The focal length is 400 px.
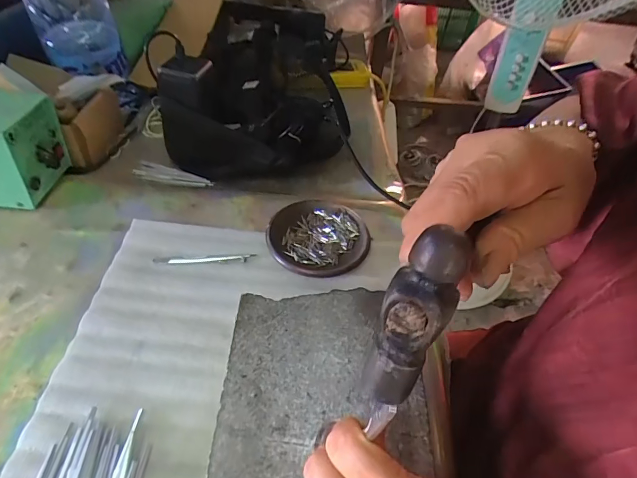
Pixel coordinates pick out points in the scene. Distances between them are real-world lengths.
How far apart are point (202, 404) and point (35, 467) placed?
0.405ft

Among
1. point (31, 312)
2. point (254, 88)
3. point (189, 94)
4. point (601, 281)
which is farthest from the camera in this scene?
point (254, 88)

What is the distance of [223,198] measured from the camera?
514mm

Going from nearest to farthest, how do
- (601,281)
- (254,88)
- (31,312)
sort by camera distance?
(601,281) → (31,312) → (254,88)

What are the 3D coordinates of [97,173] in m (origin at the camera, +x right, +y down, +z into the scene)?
(-0.301, -0.088, 0.550)

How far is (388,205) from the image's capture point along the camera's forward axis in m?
0.52

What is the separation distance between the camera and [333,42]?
0.78m

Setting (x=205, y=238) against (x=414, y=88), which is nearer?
(x=205, y=238)

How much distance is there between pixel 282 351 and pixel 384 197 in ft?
0.90

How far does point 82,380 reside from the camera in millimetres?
344

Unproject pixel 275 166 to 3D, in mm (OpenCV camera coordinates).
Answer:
(-57, -96, 534)

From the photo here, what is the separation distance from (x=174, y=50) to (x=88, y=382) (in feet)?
1.28

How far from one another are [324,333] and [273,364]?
0.05m

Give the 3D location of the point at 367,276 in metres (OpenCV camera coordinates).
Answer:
(0.053, 0.041, 0.438)

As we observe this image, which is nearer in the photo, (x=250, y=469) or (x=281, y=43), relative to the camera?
(x=250, y=469)

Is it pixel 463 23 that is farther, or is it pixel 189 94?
pixel 463 23

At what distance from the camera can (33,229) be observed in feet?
1.50

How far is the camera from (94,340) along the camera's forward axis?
37.1 cm

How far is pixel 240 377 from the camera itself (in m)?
0.30

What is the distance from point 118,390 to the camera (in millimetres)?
339

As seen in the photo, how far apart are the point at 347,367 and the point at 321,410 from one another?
0.127 ft

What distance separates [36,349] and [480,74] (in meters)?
1.66

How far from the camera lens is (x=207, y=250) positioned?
450 mm
